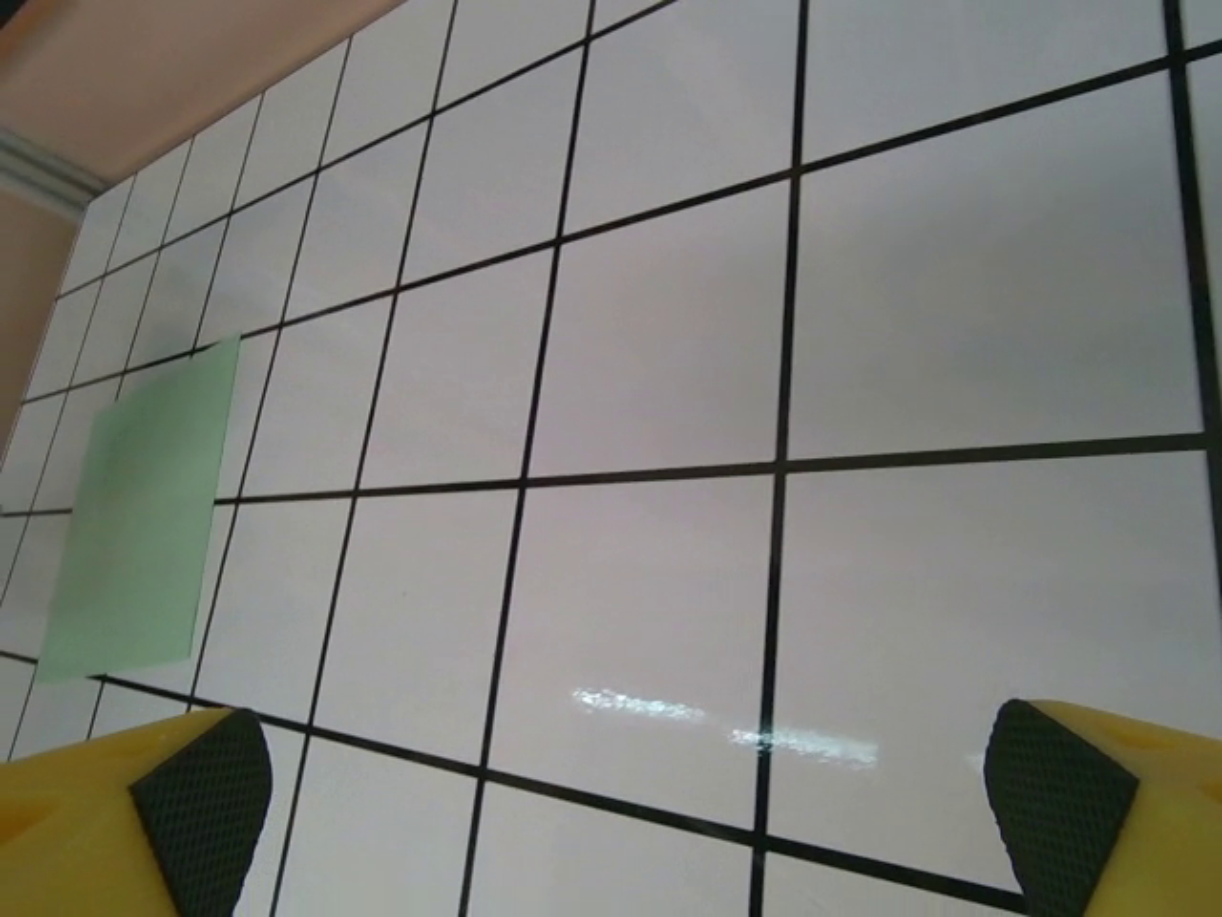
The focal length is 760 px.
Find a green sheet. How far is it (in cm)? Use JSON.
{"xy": [125, 602], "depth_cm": 43.5}
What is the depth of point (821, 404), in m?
0.217
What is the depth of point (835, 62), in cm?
24.7
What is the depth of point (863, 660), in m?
0.191
